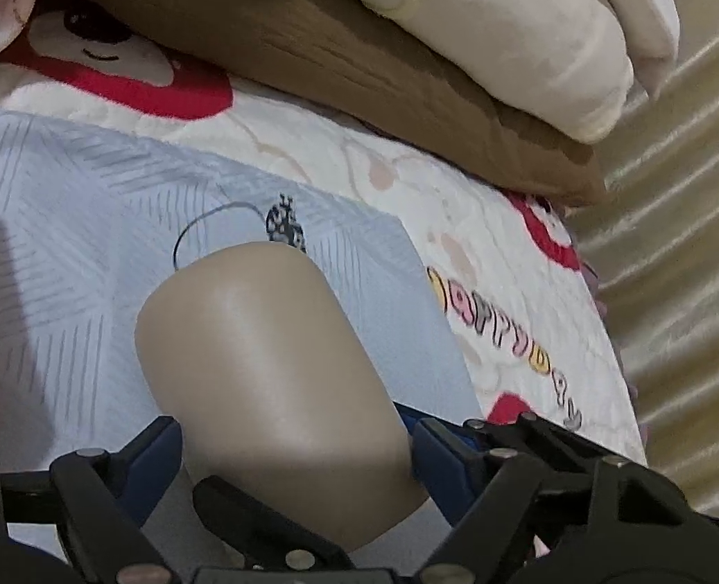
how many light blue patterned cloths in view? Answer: There is one light blue patterned cloth.
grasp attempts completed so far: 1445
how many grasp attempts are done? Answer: 1445 grasp attempts
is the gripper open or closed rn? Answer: It's partly open, with its fingers spread around a beige object.
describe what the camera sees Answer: A black gripper is around a smooth beige cup-like object over a light blue patterned cloth, with a white printed quilt, a brown cushion and a shiny curtain behind.
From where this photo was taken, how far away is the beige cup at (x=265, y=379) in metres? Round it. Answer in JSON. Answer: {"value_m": 0.14}
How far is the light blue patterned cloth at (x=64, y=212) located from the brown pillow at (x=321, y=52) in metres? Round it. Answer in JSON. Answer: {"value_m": 0.24}
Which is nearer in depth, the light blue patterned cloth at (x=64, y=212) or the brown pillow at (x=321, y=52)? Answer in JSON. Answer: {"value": "light blue patterned cloth"}
